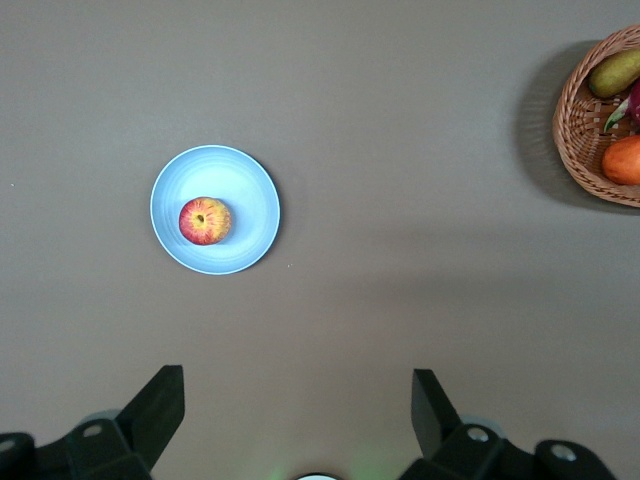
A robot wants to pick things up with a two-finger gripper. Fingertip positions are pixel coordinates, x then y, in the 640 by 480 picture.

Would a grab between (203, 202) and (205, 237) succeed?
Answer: No

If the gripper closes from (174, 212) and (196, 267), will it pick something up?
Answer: No

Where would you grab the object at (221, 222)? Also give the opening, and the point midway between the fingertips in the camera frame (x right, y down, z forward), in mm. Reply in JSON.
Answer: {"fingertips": [[196, 191], [219, 247]], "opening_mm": 90, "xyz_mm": [-174, -37, 587]}

